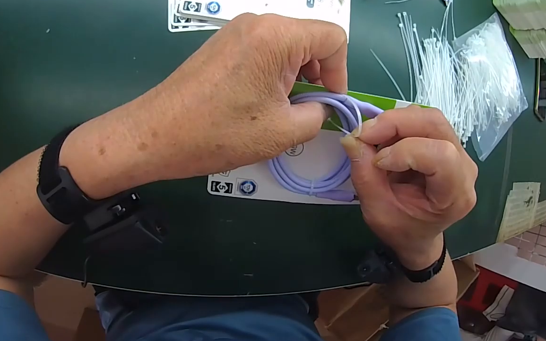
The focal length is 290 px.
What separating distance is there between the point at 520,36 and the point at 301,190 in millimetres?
612

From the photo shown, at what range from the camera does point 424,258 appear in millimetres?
230

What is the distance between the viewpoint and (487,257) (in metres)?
1.258

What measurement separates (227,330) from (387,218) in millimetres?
222

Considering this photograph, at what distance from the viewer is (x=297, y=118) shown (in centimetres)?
16.3

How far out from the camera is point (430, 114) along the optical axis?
154mm

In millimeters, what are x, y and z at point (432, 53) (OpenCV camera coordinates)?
(219, -153, 329)

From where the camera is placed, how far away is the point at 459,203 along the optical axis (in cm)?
14.9

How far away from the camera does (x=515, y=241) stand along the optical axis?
1.098 m

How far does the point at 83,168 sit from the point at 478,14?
58.3cm

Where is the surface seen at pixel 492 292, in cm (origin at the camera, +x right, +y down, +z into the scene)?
(146.9, 92.6, 144.1)

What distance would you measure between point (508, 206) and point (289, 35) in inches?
24.18

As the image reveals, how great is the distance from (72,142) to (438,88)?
1.325ft

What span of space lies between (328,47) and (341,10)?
0.176 meters

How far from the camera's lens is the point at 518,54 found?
427 mm

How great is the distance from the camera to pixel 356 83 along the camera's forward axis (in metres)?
0.309

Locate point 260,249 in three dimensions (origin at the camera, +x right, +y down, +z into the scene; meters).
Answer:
(-0.014, 0.084, 0.302)

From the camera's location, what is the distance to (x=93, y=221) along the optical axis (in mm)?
166
